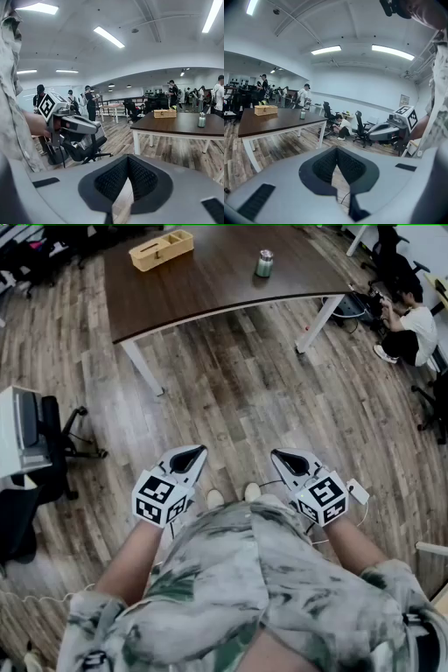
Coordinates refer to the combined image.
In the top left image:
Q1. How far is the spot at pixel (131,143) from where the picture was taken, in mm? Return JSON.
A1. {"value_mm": 1816}

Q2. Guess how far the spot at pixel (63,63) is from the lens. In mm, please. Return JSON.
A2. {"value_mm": 4129}

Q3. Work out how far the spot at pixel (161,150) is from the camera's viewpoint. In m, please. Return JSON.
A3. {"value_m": 1.28}

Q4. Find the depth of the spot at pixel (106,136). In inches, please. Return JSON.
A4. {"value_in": 94}

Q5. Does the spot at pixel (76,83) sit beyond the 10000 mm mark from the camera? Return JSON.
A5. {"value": false}

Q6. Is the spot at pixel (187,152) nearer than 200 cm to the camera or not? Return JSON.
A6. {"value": true}

